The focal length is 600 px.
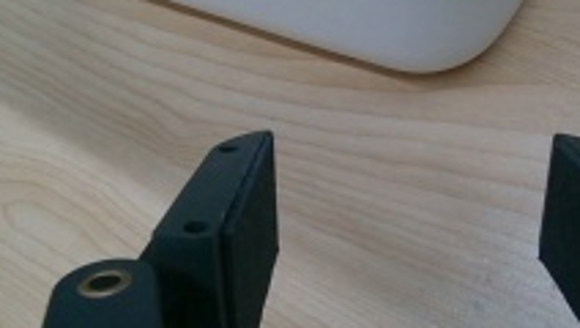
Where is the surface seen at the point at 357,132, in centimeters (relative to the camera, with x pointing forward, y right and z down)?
(21.6, 2.5, -1.1)

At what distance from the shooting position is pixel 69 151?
252mm

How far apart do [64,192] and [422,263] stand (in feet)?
0.463

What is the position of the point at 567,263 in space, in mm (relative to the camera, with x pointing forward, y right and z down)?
(91, 45, 16)

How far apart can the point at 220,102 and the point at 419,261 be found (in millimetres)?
106

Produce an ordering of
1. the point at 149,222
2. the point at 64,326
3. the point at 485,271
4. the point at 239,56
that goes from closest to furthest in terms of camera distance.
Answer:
the point at 64,326 → the point at 485,271 → the point at 149,222 → the point at 239,56

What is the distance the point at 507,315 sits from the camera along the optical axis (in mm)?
166

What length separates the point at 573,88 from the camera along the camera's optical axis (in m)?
0.200

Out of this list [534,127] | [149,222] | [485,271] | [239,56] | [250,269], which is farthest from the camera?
[239,56]

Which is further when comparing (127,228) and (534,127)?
(127,228)

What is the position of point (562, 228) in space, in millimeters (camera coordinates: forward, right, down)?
(93, 45, 11)

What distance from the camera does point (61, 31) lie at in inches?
11.75

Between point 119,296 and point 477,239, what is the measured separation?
0.450 ft

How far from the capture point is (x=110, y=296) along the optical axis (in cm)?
6.9

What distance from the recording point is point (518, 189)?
0.186 meters

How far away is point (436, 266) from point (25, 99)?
19.7cm

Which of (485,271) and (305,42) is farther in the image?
(305,42)

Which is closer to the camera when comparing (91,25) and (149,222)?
(149,222)

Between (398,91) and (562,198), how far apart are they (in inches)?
5.20

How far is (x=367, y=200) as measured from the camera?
0.655ft

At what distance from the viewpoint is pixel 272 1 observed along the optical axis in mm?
221

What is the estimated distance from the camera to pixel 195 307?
0.076 meters

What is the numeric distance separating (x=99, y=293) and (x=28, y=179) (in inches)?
7.79
